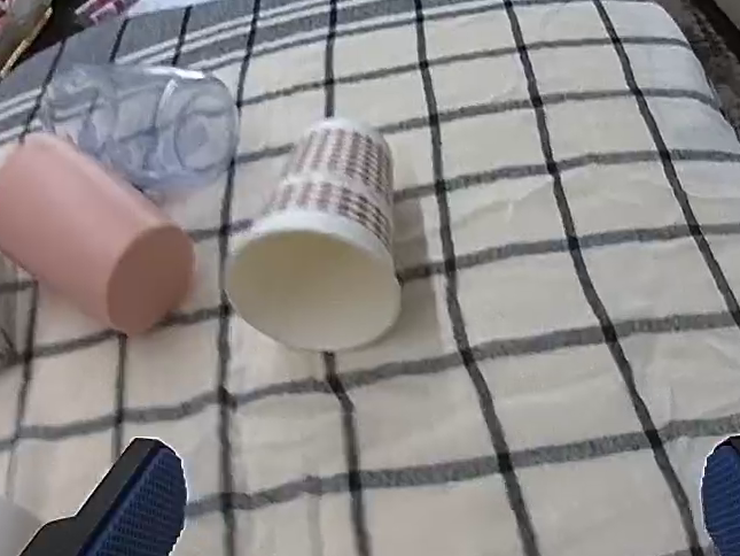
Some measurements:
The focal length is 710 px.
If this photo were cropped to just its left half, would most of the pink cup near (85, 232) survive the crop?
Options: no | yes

yes

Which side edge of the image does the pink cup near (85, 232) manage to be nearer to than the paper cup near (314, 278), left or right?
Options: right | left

left

